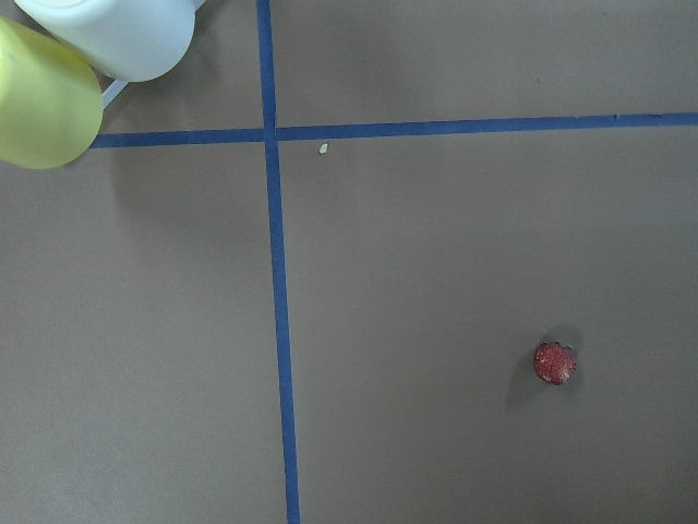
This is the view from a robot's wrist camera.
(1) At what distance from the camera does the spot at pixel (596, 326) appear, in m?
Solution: 0.399 m
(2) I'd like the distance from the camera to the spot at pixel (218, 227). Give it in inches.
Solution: 14.9 in
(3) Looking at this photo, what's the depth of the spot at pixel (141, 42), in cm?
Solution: 26.0 cm
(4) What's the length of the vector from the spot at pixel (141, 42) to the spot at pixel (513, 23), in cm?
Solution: 26.7 cm
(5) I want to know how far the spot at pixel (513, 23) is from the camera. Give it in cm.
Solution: 37.9 cm
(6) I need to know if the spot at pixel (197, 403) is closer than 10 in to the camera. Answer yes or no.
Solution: No
